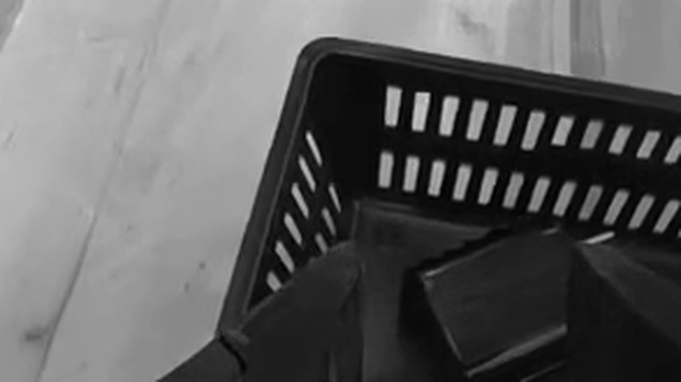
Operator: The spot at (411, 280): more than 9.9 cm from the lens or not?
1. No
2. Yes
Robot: 2. Yes
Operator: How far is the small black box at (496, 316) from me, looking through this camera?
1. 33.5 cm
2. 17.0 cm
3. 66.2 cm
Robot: 2. 17.0 cm
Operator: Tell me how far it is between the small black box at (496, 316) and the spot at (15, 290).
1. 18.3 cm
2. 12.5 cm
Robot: 2. 12.5 cm
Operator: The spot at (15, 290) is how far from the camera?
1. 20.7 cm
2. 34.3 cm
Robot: 1. 20.7 cm
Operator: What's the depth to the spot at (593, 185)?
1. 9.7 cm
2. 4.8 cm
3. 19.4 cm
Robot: 3. 19.4 cm
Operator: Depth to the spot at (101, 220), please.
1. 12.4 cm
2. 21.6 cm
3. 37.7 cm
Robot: 2. 21.6 cm
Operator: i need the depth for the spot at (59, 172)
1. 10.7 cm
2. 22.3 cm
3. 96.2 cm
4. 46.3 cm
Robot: 2. 22.3 cm
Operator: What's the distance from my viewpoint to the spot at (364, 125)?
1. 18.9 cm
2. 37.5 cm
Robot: 1. 18.9 cm
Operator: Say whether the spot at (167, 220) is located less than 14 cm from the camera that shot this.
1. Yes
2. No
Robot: 2. No
